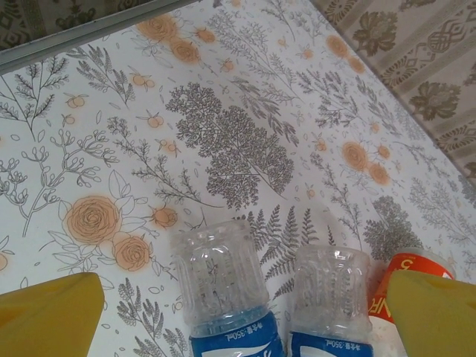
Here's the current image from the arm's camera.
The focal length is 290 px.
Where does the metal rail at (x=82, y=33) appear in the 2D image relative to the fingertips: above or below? In the 2D image, the metal rail at (x=82, y=33) is above the fingertips.
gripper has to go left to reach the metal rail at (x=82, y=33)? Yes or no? Yes
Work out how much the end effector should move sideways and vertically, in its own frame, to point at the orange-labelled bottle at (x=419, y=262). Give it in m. The gripper should go 0.17 m to the right and 0.12 m down.
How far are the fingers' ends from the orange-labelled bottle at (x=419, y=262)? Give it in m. My estimate: 0.26 m.
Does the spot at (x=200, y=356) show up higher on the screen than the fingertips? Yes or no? No.
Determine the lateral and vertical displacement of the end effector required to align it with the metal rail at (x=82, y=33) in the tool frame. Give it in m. Aligning the claw with the metal rail at (x=82, y=33) in the tool frame takes 0.17 m to the left and 0.08 m up.
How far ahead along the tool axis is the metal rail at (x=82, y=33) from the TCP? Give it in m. Close to 0.26 m.
